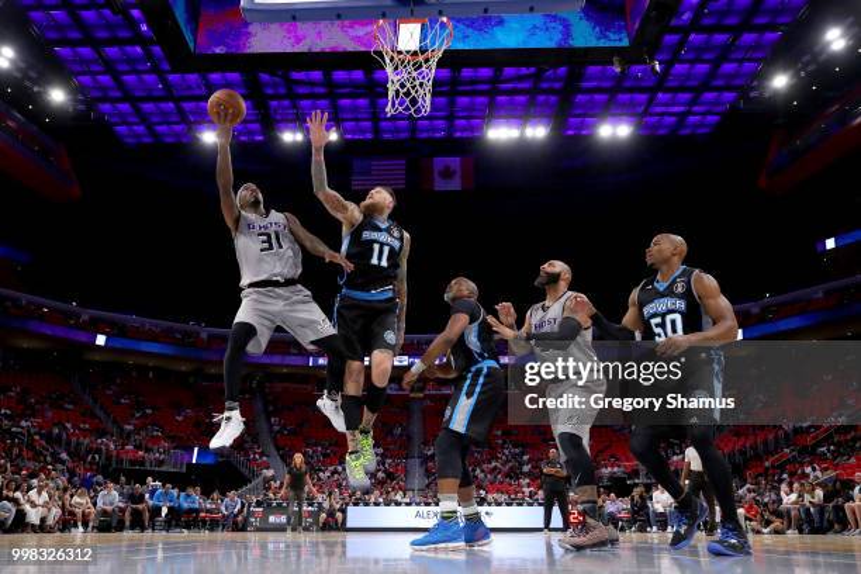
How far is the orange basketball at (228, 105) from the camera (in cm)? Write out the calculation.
Opposite edges: (207, 107), (246, 107)
Actual size: about 29.6 cm
Size in pixels = 246 - 207 = 39 px
Focal length: about 710 px
Depth = focal length * actual size / size in pixels = 710 * 29.6 / 39 = 538.9 cm
